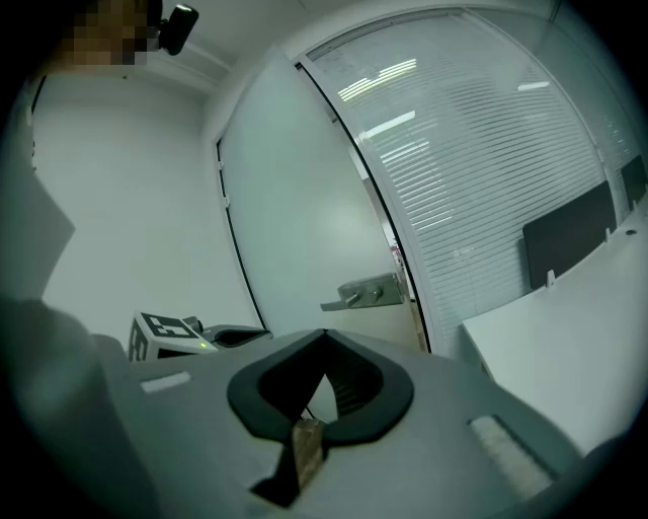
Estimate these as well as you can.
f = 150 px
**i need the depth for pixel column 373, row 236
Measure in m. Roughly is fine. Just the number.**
0.54

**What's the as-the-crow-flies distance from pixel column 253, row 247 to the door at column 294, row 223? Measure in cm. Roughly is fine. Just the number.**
30

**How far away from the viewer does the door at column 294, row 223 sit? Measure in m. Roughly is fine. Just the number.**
0.67

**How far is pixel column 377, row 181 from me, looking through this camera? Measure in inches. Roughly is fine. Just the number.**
19

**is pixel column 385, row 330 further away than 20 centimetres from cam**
Yep

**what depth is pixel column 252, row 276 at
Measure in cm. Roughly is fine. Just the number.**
83

